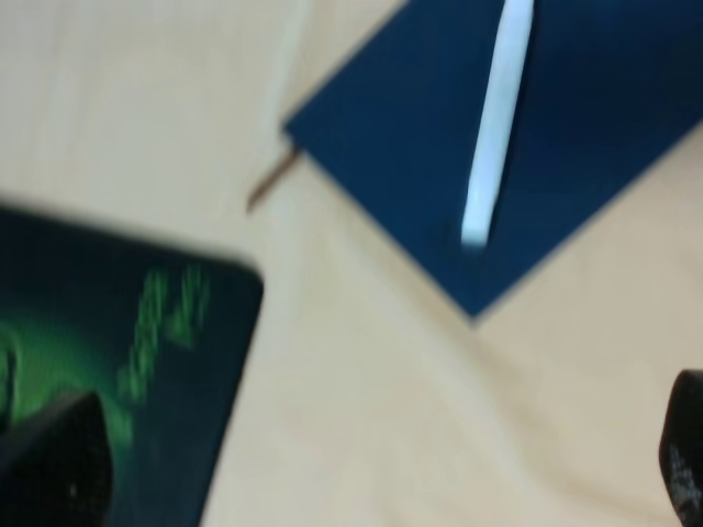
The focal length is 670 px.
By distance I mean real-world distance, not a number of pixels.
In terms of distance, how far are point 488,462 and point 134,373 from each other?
0.213 meters

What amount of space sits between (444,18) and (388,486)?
0.263m

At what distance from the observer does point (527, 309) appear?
0.369 m

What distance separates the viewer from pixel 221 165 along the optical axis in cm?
39.0

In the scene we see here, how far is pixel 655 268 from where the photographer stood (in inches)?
14.12

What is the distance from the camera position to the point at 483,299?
36.6 cm

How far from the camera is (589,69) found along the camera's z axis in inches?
13.75

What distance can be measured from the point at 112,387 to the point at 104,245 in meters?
0.085

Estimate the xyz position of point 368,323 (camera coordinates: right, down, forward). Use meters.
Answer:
(0.010, 0.036, 0.382)

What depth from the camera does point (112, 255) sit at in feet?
1.312

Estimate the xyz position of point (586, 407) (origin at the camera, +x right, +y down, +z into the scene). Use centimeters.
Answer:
(12.9, 8.1, 36.8)

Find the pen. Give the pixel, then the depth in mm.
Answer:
(497, 121), 348 mm

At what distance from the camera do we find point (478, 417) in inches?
14.81

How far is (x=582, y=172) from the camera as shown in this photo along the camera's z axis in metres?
0.352

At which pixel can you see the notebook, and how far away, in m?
(616, 132), 0.349 m

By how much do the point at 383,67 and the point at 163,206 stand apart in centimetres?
15.1
